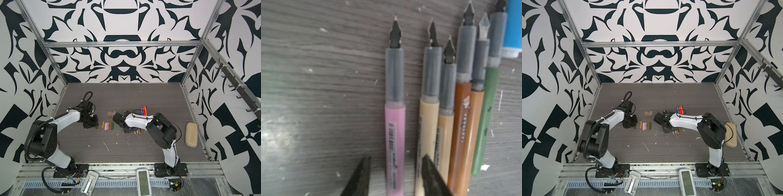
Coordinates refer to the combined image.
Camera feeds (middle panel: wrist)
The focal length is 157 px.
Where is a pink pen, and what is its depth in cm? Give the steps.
Pixel: (395, 127)
Edges: (384, 115), (405, 115)
Size in the image = 405 - 384 = 21 px
True size ≈ 1.2 cm
Distance = focal length × true size / size in the image = 157 × 1.2 / 21 = 9.0 cm
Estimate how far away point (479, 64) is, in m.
0.10
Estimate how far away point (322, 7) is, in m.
0.07
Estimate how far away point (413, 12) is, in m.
0.09
